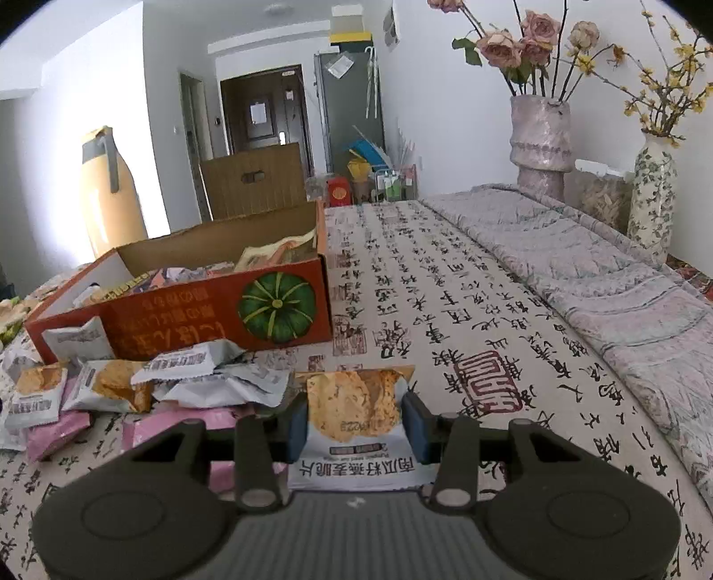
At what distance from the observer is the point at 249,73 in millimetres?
3507

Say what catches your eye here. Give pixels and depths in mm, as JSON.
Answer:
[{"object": "calligraphy-print tablecloth", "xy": [446, 321], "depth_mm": 269}, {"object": "flat white-and-orange foil cracker packet", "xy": [354, 415], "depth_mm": 127}]

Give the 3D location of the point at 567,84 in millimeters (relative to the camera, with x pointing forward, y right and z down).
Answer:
(413, 401, -454)

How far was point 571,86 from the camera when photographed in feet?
1.352

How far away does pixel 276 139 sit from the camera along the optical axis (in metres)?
4.162

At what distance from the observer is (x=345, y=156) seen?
2821 millimetres

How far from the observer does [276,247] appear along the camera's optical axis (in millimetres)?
373

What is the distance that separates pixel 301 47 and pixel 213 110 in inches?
59.15

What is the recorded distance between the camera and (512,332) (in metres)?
0.244

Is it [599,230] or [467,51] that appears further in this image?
[467,51]

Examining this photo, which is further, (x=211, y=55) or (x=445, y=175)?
(x=211, y=55)

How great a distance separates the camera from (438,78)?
118.8cm

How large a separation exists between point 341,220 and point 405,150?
5.987 ft

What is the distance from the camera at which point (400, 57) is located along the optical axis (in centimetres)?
165.2

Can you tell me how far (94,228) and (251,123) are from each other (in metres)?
4.470

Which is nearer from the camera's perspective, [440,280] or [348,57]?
[440,280]

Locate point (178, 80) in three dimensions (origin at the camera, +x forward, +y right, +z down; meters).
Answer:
(2.403, -1.888, -2.547)

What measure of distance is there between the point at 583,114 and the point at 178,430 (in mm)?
789
